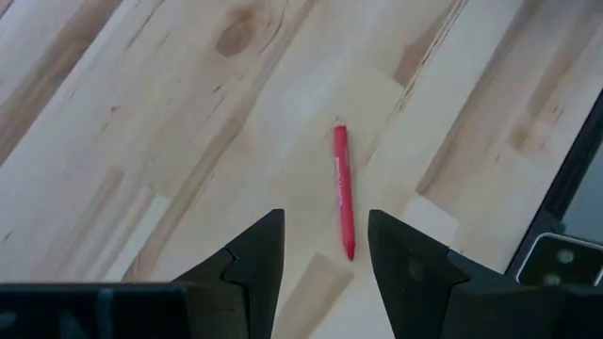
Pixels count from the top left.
Question: Report the point-to-point distance between the spot at [497, 181] and the spot at [24, 277]. Give it in mm. A rough figure will do.
Answer: Approx. 315 mm.

Question: I'd like the distance from the camera to the spot at [433, 177]. Give it in mm. A rough figure will do.
Answer: Approx. 219 mm.

Question: Say the depth of the spot at [430, 51]. Give it in mm. A rough figure will do.
Answer: Approx. 220 mm.

Question: What's the distance between the spot at [236, 150] and the spot at [430, 51] in mm? A rough figure will do.
Answer: Approx. 155 mm.

